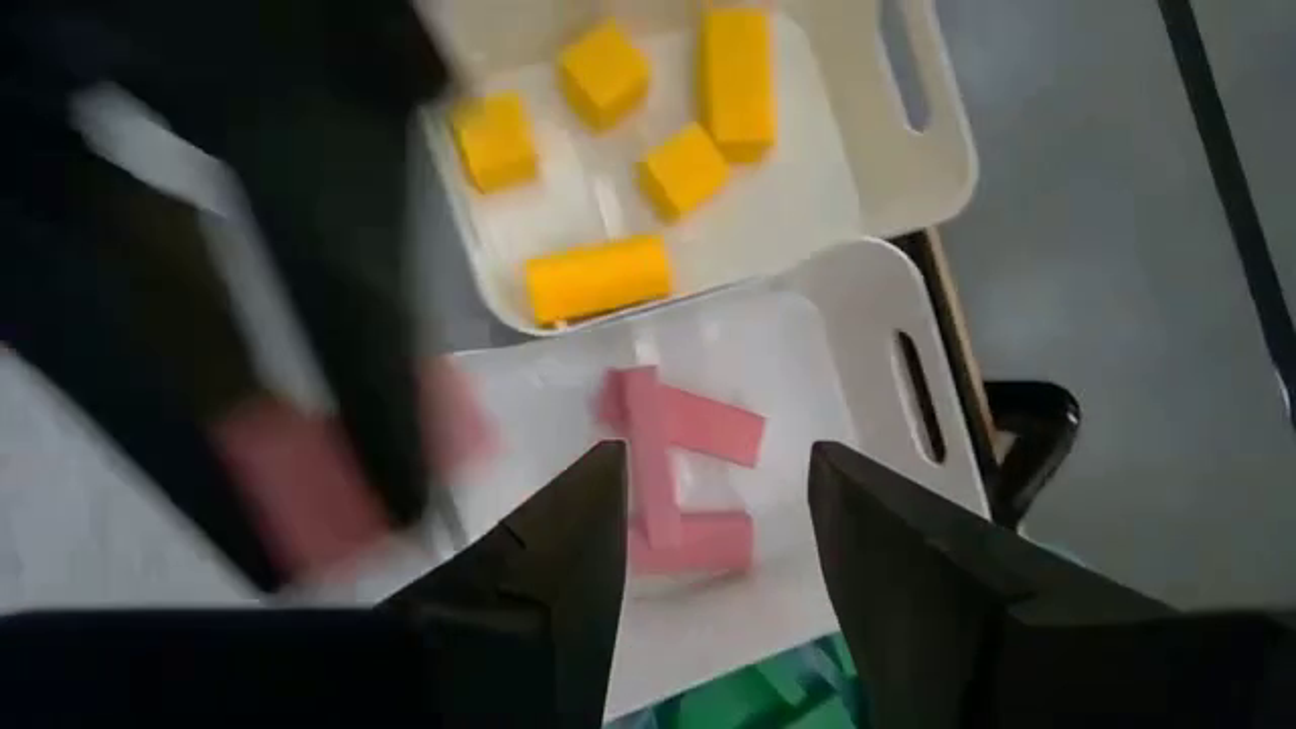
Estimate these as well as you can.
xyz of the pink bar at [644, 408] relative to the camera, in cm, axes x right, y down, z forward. -0.1, 1.8, 29.8
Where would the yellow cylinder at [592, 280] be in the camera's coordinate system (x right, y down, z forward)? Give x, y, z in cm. -2.4, -3.8, 28.4
